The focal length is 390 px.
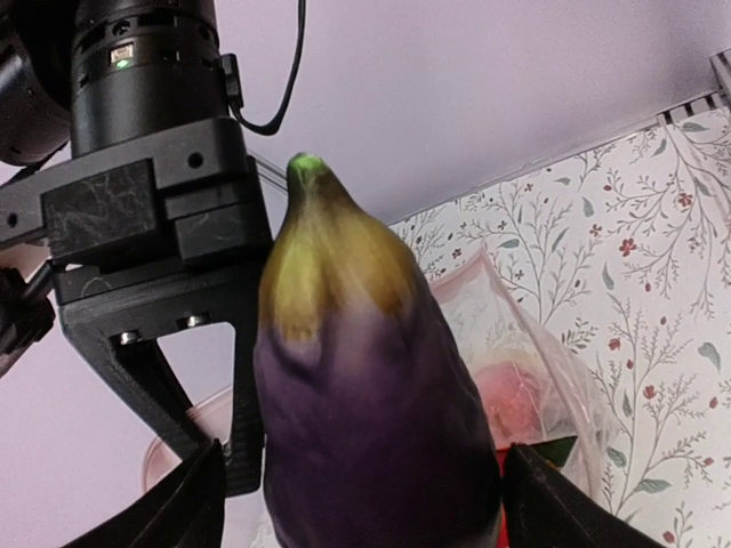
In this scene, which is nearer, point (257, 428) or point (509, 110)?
point (257, 428)

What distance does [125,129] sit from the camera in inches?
3.39

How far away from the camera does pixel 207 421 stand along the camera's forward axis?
11.3 centimetres

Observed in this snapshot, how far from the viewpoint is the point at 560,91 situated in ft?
1.371

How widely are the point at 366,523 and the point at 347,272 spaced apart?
0.182ft

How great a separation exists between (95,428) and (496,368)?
61.2 cm

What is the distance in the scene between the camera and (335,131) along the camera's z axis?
619 mm

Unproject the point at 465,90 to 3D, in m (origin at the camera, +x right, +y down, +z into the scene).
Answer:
(0.137, -0.238, 0.470)

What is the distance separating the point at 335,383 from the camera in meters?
0.072

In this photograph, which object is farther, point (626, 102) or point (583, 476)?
point (626, 102)

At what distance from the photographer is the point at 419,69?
46.3 centimetres

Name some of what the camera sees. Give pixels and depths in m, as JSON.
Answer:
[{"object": "eggplant", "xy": [366, 377], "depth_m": 0.071}, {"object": "bag", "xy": [537, 377], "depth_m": 0.340}]

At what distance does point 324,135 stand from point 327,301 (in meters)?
0.610

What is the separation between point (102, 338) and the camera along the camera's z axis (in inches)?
3.55

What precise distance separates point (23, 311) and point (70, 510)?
0.634 m

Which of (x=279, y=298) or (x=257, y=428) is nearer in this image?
(x=279, y=298)

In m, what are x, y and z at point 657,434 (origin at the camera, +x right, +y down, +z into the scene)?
(0.226, 0.126, 0.221)

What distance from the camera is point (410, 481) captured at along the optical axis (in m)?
0.074
